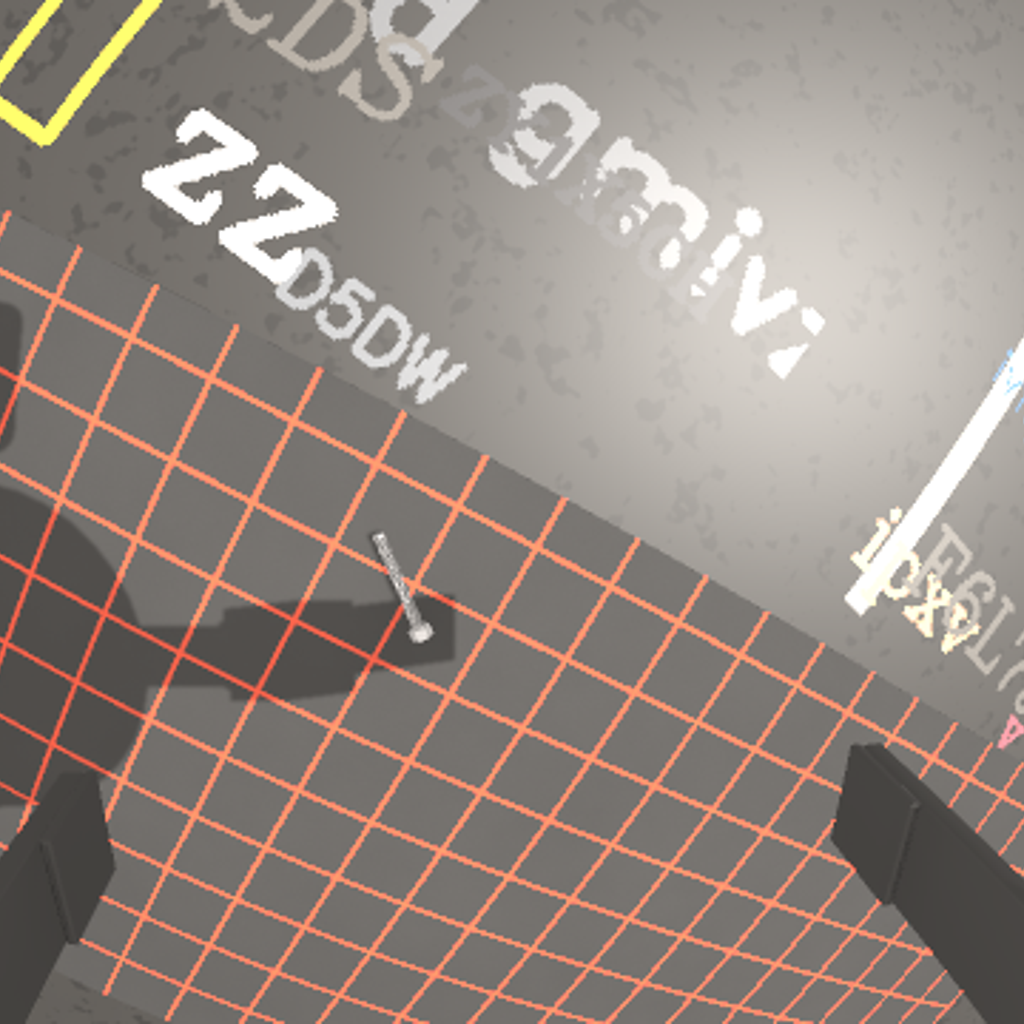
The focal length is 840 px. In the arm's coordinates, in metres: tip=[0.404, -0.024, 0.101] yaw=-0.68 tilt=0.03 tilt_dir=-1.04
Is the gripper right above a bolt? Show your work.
Bolt: pixel (402, 590)
Where the gripper would land: (438, 599)
Offset right in the picture ≈ -0.008 m
Offset up in the picture ≈ 0.004 m
Picture right, in the arm's axes = (cos(yaw), sin(yaw)) = (cos(-0.68), sin(-0.68)) = (0.778, -0.629)
Picture up, in the arm's axes = (-sin(yaw), cos(yaw)) = (0.629, 0.778)
Move = offset right × picture right + offset up × picture up = -0.008 × (0.778, -0.629) + 0.004 × (0.629, 0.778) = (-0.004, 0.008) m
New position = tip + move = (0.404, -0.024) + (-0.004, 0.008) = (0.400, -0.016) m
Distance to move = √((-0.004)² + 0.008²) = 0.009 m
Lined up (within 0.02 m)? 0.009 < 0.02, so yes
